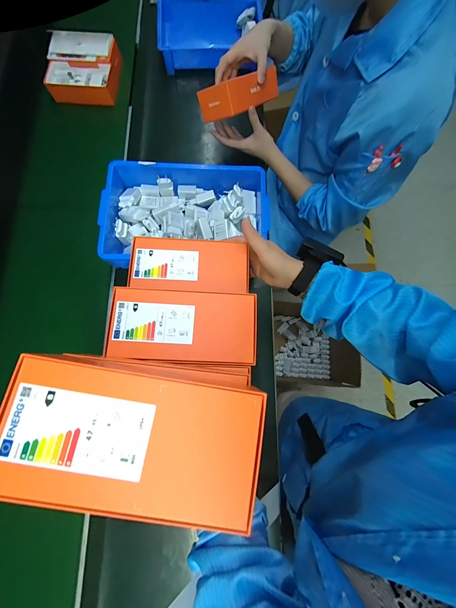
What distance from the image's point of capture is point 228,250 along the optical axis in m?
0.387

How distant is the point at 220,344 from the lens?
0.297 metres

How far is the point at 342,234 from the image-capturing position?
4.840 ft

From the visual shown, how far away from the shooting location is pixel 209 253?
38.2 centimetres

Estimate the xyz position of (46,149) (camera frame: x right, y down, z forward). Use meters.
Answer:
(-0.513, -0.437, 0.685)

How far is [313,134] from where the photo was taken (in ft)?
1.910

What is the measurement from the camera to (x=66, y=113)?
2.393 ft

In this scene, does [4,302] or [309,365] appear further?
[309,365]

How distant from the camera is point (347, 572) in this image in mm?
198

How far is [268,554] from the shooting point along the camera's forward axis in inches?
11.27

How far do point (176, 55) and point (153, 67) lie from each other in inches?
3.23

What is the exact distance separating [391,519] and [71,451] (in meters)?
0.244

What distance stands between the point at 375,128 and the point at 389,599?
0.606 meters

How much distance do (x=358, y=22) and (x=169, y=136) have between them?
0.502 meters

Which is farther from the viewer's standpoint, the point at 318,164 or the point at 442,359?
the point at 318,164

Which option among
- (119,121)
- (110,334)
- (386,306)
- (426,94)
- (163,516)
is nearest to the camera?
(163,516)

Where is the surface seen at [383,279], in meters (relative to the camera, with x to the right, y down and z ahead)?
(0.219, -0.034, 0.341)

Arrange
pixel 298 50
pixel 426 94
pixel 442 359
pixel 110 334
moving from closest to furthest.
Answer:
pixel 442 359, pixel 110 334, pixel 426 94, pixel 298 50

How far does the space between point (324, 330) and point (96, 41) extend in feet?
3.384

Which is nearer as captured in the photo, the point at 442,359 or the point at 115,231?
the point at 442,359

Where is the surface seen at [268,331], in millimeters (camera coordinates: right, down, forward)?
(97, 66, 587)

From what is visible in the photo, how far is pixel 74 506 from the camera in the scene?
6.09 inches

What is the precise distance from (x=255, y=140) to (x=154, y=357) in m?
0.593
